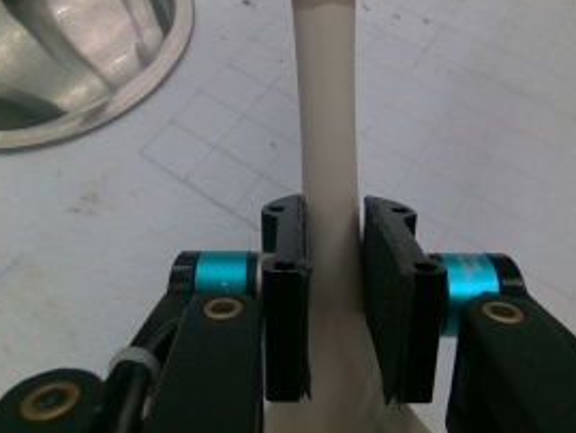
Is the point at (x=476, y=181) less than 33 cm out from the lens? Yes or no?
Yes

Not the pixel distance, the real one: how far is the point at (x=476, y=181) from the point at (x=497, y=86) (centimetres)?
Around 5.3 cm

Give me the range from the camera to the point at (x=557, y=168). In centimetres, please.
Around 18.7 cm

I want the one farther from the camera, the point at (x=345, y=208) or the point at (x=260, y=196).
The point at (x=260, y=196)

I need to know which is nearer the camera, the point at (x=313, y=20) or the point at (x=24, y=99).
The point at (x=313, y=20)

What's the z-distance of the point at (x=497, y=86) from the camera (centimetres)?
Around 20.6 cm

